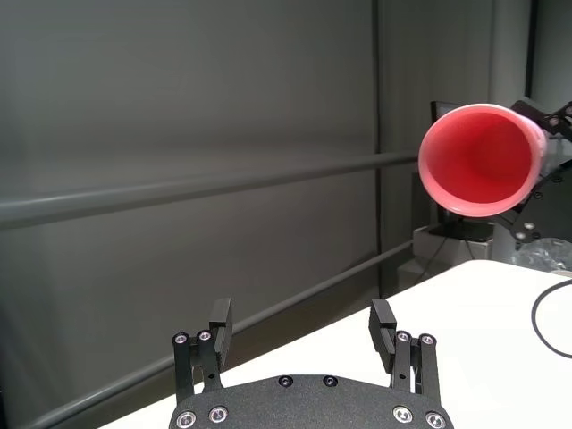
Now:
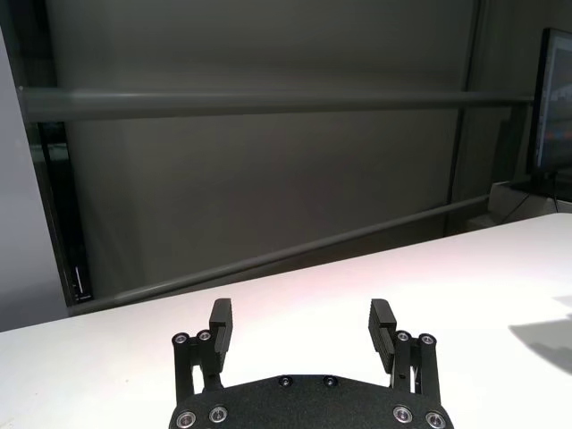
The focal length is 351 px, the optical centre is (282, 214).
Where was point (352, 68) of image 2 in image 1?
[275, 140]
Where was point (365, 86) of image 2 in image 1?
[288, 155]
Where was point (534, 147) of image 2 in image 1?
hidden
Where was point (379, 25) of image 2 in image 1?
[294, 101]
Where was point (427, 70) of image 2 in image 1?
[342, 135]
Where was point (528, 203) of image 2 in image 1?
[446, 246]
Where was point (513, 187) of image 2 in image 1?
[431, 232]
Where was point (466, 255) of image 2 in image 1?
[401, 319]
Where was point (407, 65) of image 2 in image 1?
[324, 133]
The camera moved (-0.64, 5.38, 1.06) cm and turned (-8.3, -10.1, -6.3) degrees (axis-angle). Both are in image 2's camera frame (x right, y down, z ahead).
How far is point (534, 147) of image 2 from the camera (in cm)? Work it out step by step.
Same point in image 1: hidden, so can't triangulate
Depth by eye ≈ 93.3 cm
